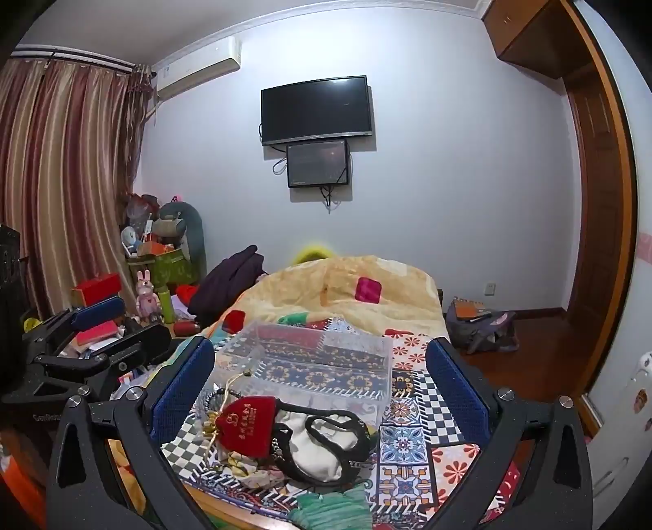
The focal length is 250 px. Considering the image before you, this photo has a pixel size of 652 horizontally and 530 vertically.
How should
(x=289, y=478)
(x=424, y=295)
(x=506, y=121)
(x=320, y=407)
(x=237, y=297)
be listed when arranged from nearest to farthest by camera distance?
(x=289, y=478), (x=320, y=407), (x=424, y=295), (x=237, y=297), (x=506, y=121)

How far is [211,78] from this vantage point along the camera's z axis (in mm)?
1483

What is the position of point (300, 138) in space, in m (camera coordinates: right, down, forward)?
(-0.113, -0.840, 1.442)

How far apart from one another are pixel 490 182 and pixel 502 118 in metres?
0.517

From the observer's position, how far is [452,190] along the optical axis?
4.612 ft

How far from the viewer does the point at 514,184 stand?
1.275 meters

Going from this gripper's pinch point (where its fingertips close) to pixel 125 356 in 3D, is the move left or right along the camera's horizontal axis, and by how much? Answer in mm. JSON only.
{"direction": "left", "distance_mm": 100}

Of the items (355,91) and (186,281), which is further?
(186,281)

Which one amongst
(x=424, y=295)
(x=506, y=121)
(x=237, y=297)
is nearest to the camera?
(x=424, y=295)

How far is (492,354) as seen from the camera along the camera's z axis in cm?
118.1

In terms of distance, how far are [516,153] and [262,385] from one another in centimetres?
196.6

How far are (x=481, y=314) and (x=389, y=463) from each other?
4.381 feet

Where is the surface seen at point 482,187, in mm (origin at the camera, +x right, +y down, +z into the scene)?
(1089, -551, 1347)

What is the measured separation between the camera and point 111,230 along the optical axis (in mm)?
1417

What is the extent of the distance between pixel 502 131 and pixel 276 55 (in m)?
1.719

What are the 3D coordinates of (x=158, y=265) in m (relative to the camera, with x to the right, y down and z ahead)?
(-1.076, -0.036, 1.451)

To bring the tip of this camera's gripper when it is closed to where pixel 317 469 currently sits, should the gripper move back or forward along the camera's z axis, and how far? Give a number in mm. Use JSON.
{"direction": "forward", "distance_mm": 74}

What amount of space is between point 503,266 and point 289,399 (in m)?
1.801

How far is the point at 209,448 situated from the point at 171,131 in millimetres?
2317

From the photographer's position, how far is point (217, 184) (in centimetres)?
171.8

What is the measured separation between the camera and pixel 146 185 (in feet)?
6.077

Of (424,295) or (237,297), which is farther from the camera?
(237,297)

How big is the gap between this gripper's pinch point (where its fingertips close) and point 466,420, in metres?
0.083

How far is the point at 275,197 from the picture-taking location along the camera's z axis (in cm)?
166.6

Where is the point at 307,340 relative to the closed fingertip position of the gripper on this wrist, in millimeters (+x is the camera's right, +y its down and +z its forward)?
(-22, 90, 319)

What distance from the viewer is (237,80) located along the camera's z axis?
145.5cm

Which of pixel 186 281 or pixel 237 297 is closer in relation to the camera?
pixel 237 297
